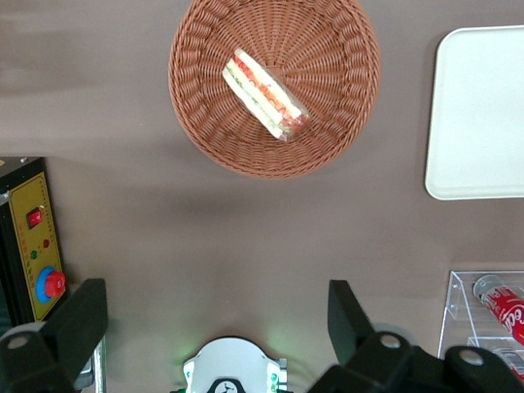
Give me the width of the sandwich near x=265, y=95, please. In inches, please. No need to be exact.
Roughly 2in.
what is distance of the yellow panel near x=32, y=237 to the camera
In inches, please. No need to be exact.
That's 23in.
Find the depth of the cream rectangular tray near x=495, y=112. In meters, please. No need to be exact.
Roughly 0.58m.
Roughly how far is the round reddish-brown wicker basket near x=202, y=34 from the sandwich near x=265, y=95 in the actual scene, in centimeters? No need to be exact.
Approximately 14cm.
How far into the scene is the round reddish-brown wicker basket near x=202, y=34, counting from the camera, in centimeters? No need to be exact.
Maybe 54cm.
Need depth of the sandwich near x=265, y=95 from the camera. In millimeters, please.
That's 493mm.
